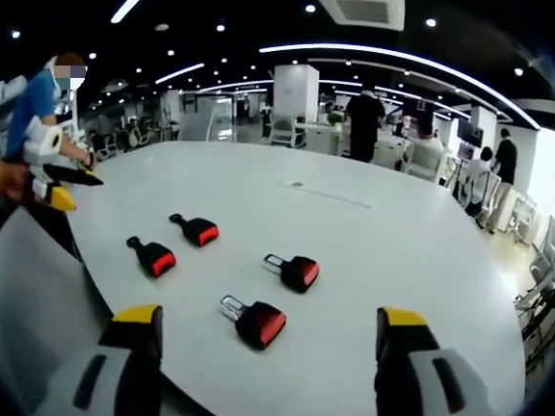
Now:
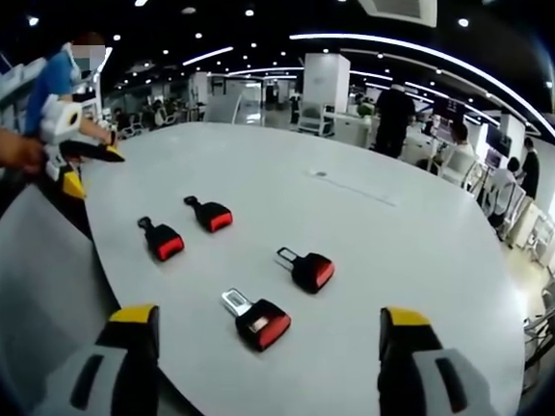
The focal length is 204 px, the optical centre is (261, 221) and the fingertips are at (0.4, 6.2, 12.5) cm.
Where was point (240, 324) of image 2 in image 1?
[239, 326]
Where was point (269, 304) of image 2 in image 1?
[264, 305]
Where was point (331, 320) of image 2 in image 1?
[323, 315]
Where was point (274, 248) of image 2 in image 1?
[261, 256]
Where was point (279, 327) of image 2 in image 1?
[276, 325]
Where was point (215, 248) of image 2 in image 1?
[205, 261]
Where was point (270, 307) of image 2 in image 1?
[265, 308]
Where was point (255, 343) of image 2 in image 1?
[255, 342]
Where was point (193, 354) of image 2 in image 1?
[197, 360]
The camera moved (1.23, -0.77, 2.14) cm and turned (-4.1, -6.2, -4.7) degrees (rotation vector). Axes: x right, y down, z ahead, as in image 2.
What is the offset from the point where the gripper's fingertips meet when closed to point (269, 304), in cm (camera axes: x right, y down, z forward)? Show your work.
Same point in image 1: (264, 305)
Lens distortion: small
Corrected for the turn = (264, 305) rotated by (4.1, 6.2, 4.7) degrees = (280, 290)
Shift in y = 290 - 304 = -14 px
Pixels from centre = 290 - 221 = 69 px
Depth = (focal length * move down - pixels from centre * move ahead) / shift = (204 * (-0.77) - 69 * 2.14) / (-14) = (-157.08 - 147.66) / (-14) = -304.74 / (-14) = 21.8 cm
Right of the camera: about 0.9 cm
Down from the camera: about 9.5 cm
From the fingertips = (right, down, depth) - fingertips = (0.9, 9.5, 21.8) - (0.4, 6.2, 12.5) = (0.5, 3.3, 9.3) cm
Between the fingers? no
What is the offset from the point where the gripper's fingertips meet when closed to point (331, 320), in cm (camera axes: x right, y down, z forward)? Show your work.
Same point in image 1: (323, 315)
Lens distortion: too large to triangulate
Estimated depth: about 22.3 cm
Right of the camera: about 8.9 cm
Down from the camera: about 12.4 cm
From the fingertips = (right, down, depth) - fingertips = (8.9, 12.4, 22.3) - (0.4, 6.2, 12.5) = (8.5, 6.2, 9.8) cm
Between the fingers? no
